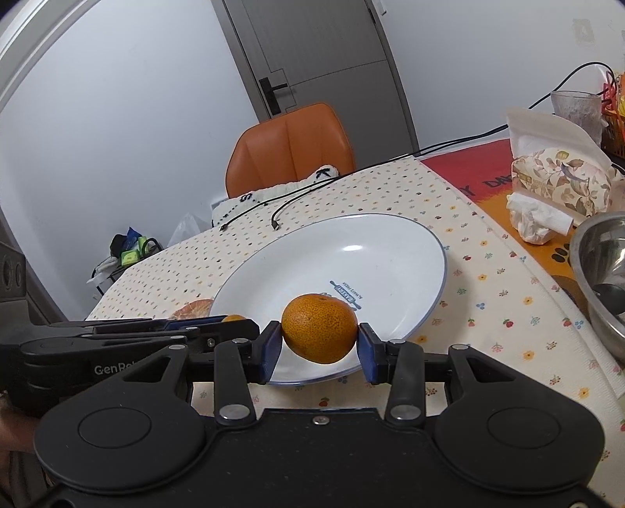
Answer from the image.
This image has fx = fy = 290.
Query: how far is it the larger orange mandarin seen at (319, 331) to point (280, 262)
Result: 194 millimeters or so.
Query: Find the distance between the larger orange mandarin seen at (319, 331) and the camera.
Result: 127 millimeters or so.
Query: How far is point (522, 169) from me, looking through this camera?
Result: Roughly 269 millimeters.
